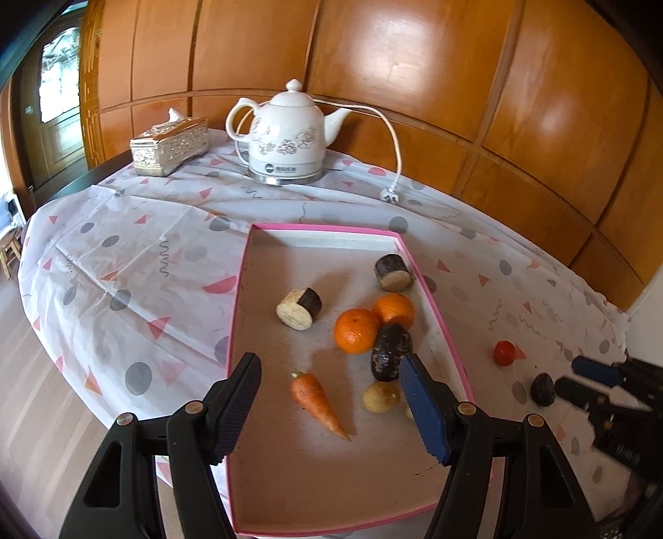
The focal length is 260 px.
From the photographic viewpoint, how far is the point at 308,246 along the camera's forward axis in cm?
30.6

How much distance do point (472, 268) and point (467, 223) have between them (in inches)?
5.20

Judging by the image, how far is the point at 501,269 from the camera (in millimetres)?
372

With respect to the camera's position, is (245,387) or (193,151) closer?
(245,387)

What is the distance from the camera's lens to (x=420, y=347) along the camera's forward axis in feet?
0.765

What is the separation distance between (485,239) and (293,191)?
343 millimetres

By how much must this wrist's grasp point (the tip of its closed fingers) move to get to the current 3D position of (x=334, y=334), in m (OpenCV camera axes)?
(0.004, 0.003, 0.079)

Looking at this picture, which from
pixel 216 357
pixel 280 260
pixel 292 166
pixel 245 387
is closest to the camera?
pixel 245 387

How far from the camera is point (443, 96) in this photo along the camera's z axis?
34.6 cm

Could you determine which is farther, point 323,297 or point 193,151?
point 193,151

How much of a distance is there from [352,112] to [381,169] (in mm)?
138

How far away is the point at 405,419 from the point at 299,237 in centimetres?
22.6

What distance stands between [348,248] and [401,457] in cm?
24.2

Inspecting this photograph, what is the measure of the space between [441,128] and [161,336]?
1.841 feet

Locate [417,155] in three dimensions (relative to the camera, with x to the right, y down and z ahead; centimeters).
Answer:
(18.2, -27.7, 45.2)

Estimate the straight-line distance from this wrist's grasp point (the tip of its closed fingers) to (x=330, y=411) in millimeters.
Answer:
64

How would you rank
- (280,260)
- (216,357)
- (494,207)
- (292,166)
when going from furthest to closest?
(494,207)
(292,166)
(280,260)
(216,357)

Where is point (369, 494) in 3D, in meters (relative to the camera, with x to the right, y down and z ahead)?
(0.028, 0.147, 0.137)

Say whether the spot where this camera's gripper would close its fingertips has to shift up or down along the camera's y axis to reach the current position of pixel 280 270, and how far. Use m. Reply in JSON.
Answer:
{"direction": "up", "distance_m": 0.055}

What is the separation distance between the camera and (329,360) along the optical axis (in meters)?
0.210

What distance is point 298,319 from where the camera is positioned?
214mm

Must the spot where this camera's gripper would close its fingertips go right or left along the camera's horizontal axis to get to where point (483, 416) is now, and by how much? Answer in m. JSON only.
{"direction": "right", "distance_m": 0.051}

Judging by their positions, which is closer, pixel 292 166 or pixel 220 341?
pixel 220 341

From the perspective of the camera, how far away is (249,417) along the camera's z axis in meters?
0.165

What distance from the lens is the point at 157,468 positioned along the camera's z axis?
13.4 cm

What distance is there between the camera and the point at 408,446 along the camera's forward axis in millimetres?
166

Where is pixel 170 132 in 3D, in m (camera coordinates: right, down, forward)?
(-0.328, -0.325, 0.377)
